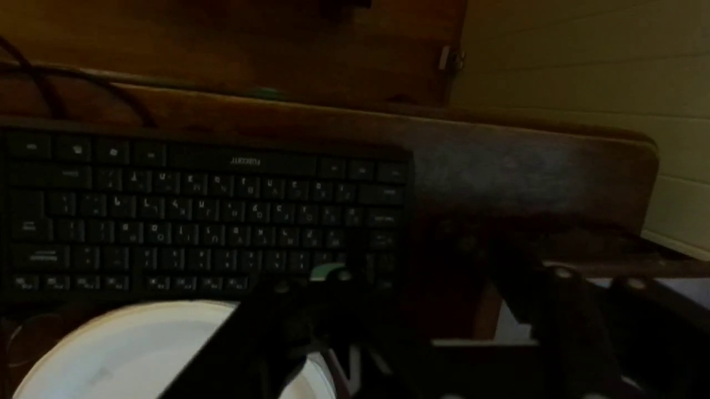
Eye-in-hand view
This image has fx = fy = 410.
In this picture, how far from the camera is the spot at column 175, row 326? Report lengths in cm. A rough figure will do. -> 31cm.
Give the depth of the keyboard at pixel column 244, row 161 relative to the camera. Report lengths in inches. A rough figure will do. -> 12in.
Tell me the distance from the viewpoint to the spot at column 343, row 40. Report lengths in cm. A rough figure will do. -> 124cm.
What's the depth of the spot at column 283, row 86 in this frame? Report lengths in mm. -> 1225mm.
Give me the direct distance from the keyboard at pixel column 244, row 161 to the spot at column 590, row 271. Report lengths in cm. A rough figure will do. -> 27cm.
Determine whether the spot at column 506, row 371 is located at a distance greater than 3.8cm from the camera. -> Yes.
